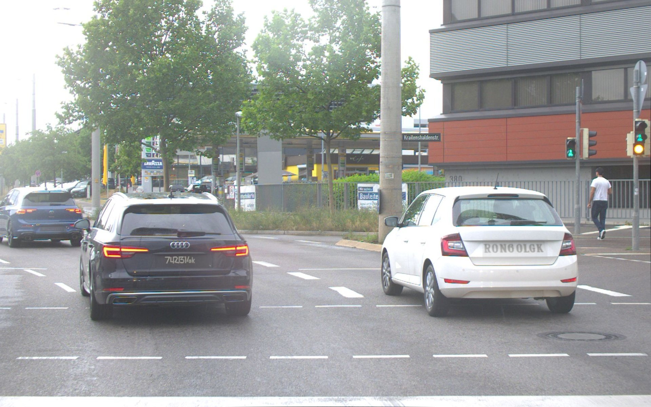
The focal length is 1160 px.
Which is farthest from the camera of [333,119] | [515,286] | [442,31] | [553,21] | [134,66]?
[442,31]

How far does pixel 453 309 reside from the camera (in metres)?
12.4

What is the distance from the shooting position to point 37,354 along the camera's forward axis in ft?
34.5

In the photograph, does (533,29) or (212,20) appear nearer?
(212,20)

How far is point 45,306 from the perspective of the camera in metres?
14.5

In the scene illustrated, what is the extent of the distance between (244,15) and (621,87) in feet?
49.9

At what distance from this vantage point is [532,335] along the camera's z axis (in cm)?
1214

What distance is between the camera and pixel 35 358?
33.5 ft

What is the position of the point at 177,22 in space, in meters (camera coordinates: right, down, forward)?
(-5.84, -7.02, 46.34)

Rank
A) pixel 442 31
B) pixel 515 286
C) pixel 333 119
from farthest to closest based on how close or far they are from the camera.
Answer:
1. pixel 442 31
2. pixel 333 119
3. pixel 515 286

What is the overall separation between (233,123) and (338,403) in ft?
124

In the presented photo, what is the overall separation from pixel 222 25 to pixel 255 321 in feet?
114

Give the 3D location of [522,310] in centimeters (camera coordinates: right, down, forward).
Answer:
(210, 116, 1221)

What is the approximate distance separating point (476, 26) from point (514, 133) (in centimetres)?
507

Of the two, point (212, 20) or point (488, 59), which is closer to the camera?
point (212, 20)

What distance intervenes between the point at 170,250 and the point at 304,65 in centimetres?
2504

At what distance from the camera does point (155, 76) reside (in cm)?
4199

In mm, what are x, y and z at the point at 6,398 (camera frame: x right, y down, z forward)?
(-2270, 1414, 8315)

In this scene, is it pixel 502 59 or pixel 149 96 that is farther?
pixel 502 59

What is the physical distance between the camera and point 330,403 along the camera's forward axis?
807 centimetres

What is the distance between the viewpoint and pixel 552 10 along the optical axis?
159 ft

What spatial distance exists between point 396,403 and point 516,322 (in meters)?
4.75

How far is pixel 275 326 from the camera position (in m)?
12.2
